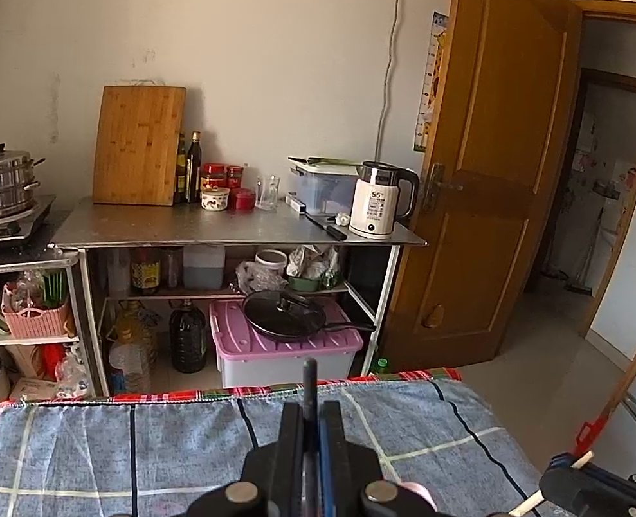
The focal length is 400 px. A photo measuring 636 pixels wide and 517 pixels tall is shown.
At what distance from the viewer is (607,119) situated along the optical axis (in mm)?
2620

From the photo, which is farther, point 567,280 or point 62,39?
point 567,280

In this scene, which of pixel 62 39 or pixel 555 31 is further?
pixel 555 31

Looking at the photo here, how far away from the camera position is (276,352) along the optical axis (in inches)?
50.85

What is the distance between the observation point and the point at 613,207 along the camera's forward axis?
3114 millimetres

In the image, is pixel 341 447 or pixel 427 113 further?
pixel 427 113

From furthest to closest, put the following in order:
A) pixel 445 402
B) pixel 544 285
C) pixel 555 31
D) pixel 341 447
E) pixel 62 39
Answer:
pixel 544 285, pixel 555 31, pixel 62 39, pixel 445 402, pixel 341 447

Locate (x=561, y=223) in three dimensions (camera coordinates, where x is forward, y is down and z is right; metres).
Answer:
(3.064, -0.381, 2.174)

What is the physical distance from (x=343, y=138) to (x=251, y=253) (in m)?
0.600

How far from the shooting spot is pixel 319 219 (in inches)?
53.85

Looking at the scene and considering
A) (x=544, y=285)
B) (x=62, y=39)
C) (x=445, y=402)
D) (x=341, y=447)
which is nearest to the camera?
(x=341, y=447)

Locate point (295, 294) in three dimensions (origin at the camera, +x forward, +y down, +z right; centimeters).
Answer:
(150.0, 13.5, -8.5)

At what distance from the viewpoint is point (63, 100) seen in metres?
1.134

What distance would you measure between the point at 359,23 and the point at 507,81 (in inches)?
24.53

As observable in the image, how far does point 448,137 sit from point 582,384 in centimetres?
170.5

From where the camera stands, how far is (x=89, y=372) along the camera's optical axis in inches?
43.07

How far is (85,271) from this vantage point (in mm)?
983

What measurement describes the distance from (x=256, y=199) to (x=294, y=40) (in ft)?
2.119

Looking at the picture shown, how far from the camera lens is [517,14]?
1.205 m

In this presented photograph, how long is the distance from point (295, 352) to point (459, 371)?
39.28 inches

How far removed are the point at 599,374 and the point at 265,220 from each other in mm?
2306

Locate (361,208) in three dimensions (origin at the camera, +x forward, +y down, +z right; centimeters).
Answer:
(126.4, -16.1, 14.0)

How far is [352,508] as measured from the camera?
70mm
